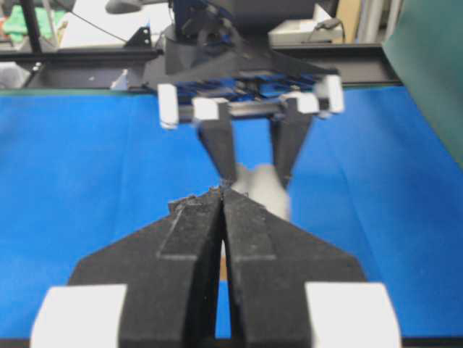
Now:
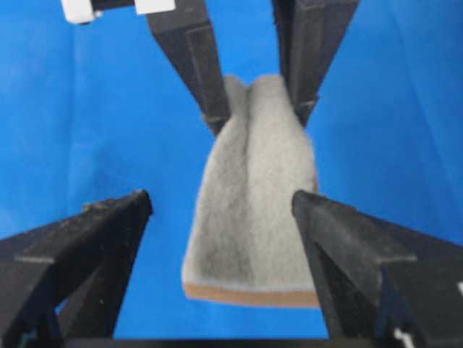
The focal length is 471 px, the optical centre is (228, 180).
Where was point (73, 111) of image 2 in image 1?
[116, 209]
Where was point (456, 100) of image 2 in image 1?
[384, 218]
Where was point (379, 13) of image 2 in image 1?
[332, 166]
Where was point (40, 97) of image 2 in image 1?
[94, 200]
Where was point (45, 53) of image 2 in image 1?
[100, 175]
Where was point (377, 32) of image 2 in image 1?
[331, 177]
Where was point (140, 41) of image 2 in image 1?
[167, 173]
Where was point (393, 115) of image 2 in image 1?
[341, 224]
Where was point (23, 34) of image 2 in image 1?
[86, 164]
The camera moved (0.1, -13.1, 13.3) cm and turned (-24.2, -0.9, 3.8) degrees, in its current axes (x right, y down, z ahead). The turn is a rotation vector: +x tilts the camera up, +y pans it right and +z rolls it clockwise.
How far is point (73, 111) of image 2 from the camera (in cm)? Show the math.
In image 1: (116, 209)
Lens distortion: small
With the camera's turn undone = (116, 209) rotated by (24.2, 0.9, -3.8) degrees = (112, 11)
Shift in y = 11 - 111 = -100 px
Pixels from centre = 11 - 180 = -169 px
Depth = (focal length * move down - pixels from centre * move ahead) / shift = (471 * (-13.1) - (-169) * 13.3) / (-100) = (-6170.1 - (-2247.7)) / (-100) = -3922.4 / (-100) = 39.2 cm
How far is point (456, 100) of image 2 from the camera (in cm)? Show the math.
In image 1: (384, 218)
Lens distortion: small
With the camera's turn undone = (384, 218) rotated by (24.2, 0.9, -3.8) degrees = (398, 0)
Shift in y = 0 - 100 = -100 px
Pixels from centre = 0 - 180 = -180 px
Depth = (focal length * move down - pixels from centre * move ahead) / shift = (471 * (-13.1) - (-180) * 13.3) / (-100) = (-6170.1 - (-2394)) / (-100) = -3776.1 / (-100) = 37.8 cm
